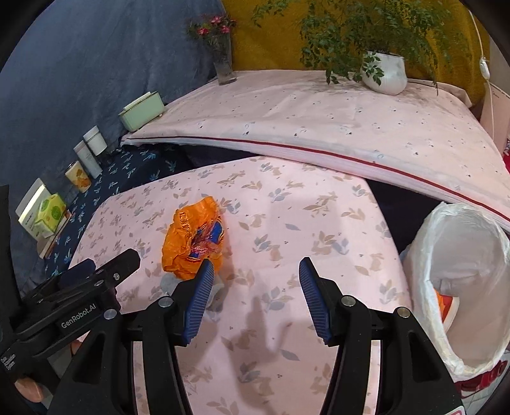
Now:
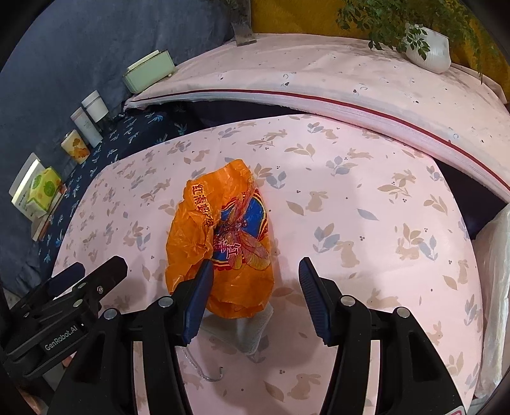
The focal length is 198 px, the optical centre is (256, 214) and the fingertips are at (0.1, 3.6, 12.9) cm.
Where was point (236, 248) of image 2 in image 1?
[204, 250]
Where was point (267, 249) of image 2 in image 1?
[221, 248]
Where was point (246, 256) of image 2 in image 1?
[209, 254]
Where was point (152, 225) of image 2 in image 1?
[152, 241]
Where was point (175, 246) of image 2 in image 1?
[167, 251]
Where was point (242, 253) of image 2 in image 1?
[208, 253]
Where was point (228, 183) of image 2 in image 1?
[202, 212]
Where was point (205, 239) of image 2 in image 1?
[186, 244]
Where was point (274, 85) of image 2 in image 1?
[238, 134]
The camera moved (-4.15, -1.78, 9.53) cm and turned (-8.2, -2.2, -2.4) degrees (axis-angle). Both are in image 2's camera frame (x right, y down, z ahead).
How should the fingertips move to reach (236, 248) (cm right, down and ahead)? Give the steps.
Same point in image 1: (204, 250)
Lens distortion: small
Corrected for the turn = (204, 250) rotated by (8.2, 2.2, 2.4) degrees = (212, 219)
Disparity in y = 219 - 248 = -29 px
Pixels from centre = 219 - 214 = 5 px
Depth = (focal length * move down - pixels from centre * move ahead) / disparity = (198 * (-1.78) - 5 * 9.53) / (-29) = (-352.44 - 47.65) / (-29) = -400.09 / (-29) = 13.8 cm
Right of the camera = (x - centre x) * depth / focal length = (236 - 256) * 13.8 / 198 = -1.4 cm
Down from the camera = (y - centre y) * depth / focal length = (248 - 214) * 13.8 / 198 = 2.4 cm
Offset = (right, down, depth) - fingertips = (-1.4, 2.4, 13.8) - (0.1, 3.6, 12.9) = (-1.5, -1.2, 0.9) cm
Is that point where the fingertips would close? maybe
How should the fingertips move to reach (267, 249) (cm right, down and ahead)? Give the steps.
Same point in image 1: (221, 248)
Lens distortion: small
Corrected for the turn = (221, 248) rotated by (8.2, 2.2, 2.4) degrees = (228, 218)
Disparity in x = 228 - 267 = -39 px
Pixels from centre = 228 - 256 = -28 px
Depth = (focal length * move right - pixels from centre * move ahead) / disparity = (198 * (-4.15) - (-28) * 9.53) / (-39) = (-821.7 - (-266.84)) / (-39) = -554.86 / (-39) = 14.2 cm
Right of the camera = (x - centre x) * depth / focal length = (267 - 256) * 14.2 / 198 = 0.8 cm
Down from the camera = (y - centre y) * depth / focal length = (249 - 214) * 14.2 / 198 = 2.5 cm
Offset = (right, down, depth) - fingertips = (0.8, 2.5, 14.2) - (0.1, 3.6, 12.9) = (0.7, -1.1, 1.3) cm
Is that point where the fingertips would close? no
